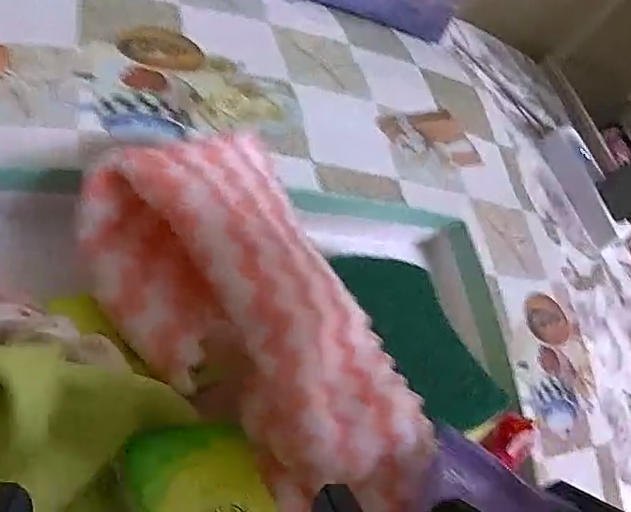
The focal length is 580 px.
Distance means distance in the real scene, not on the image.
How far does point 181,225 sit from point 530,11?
61.2 cm

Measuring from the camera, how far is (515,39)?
65.4 cm

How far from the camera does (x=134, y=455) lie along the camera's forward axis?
172 mm

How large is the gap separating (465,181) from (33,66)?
298mm

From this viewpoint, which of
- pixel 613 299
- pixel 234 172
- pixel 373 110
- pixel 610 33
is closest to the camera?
pixel 234 172

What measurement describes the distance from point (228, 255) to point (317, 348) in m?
0.043

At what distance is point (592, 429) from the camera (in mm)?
373

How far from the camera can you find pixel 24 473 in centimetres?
12.9

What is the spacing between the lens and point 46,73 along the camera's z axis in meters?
0.273

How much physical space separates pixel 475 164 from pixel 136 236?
1.024 ft

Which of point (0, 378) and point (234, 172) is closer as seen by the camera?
point (0, 378)

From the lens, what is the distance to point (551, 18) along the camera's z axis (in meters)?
0.638

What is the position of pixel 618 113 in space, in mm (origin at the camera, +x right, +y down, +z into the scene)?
(498, -240, 822)

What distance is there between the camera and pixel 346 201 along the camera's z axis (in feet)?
0.955

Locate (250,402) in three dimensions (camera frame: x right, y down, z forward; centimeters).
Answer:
(-2.2, 5.1, 19.4)

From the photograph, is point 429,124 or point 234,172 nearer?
point 234,172

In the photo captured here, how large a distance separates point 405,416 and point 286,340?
5.2 cm

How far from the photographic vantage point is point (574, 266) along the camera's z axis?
0.454 m

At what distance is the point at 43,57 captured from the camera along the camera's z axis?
0.277m

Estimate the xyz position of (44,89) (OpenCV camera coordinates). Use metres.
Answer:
(-0.134, -0.091, 0.267)

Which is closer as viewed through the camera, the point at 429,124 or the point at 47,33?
the point at 47,33

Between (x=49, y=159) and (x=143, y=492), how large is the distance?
0.165 meters

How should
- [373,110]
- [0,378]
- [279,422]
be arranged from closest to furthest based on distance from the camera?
1. [0,378]
2. [279,422]
3. [373,110]
